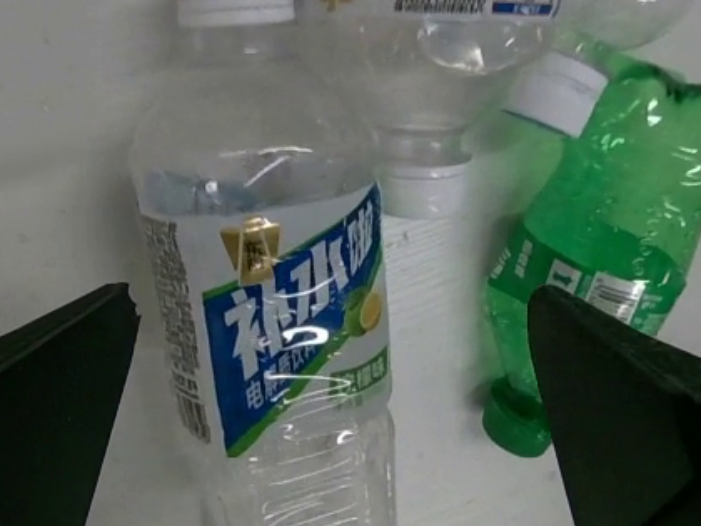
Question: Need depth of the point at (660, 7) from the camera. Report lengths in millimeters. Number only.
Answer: 222

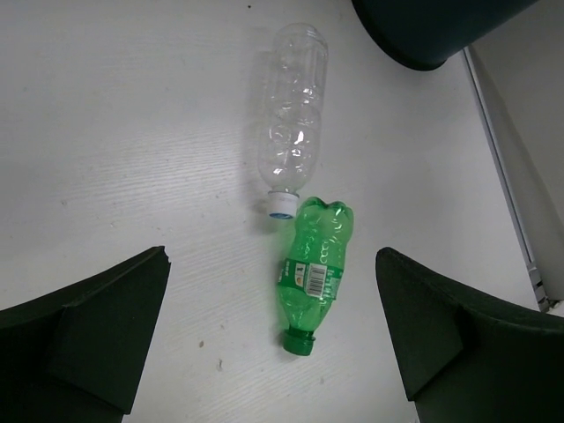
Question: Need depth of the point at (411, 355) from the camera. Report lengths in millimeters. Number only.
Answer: 109

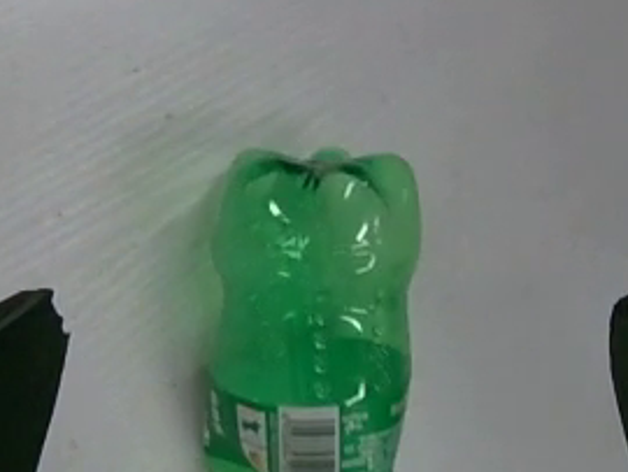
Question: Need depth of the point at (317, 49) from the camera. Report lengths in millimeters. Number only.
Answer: 307

